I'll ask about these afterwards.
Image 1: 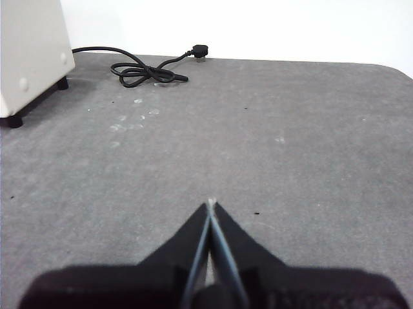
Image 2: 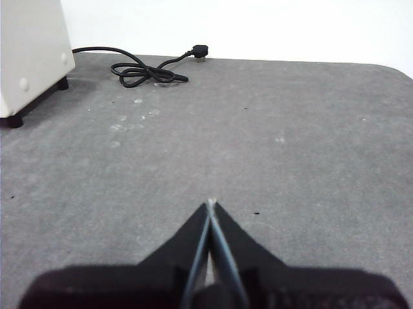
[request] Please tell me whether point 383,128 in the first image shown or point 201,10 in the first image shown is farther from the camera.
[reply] point 201,10 in the first image shown
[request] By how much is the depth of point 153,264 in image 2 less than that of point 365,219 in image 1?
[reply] 212 mm
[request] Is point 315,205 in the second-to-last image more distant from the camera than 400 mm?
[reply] no
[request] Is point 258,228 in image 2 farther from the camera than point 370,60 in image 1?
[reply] no
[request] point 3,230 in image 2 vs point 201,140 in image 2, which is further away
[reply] point 201,140 in image 2
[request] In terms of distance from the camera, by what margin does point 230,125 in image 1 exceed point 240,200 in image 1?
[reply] approx. 133 mm
